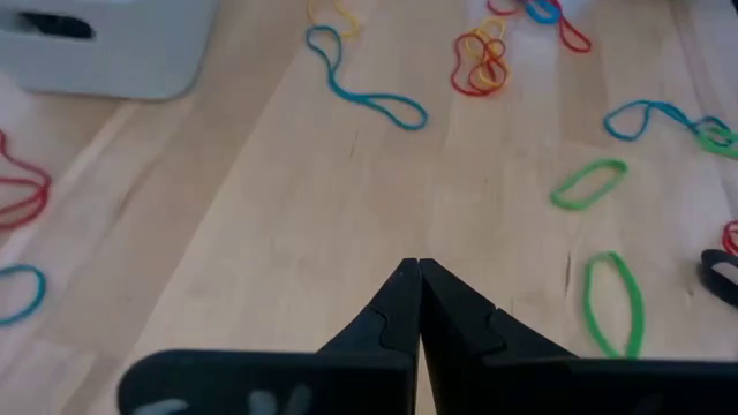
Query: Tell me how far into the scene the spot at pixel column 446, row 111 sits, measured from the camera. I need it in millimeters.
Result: The spot at pixel column 446, row 111 sits about 307 mm away.
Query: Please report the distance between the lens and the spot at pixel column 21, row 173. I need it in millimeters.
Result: Roughly 230 mm.
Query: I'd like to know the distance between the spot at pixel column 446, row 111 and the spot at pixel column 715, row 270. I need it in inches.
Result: Estimated: 8.6 in.
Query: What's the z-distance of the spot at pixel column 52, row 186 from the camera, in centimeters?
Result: It's 22.8 cm away.
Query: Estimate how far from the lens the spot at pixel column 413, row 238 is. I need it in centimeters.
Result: It's roughly 24.5 cm from the lens.
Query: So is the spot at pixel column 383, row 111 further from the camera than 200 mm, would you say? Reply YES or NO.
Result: YES
